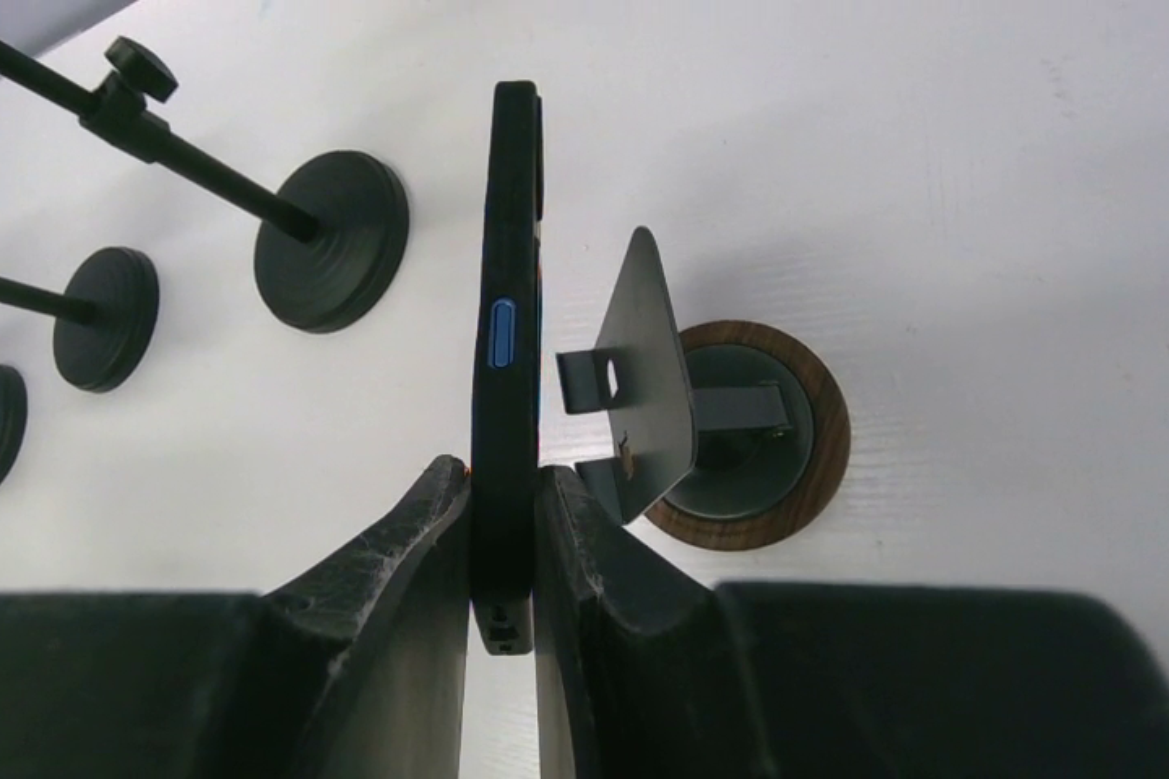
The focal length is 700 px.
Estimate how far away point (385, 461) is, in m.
0.374
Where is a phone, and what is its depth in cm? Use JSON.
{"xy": [504, 455], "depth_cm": 13.3}
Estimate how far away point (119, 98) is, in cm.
29.8
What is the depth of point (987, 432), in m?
0.244
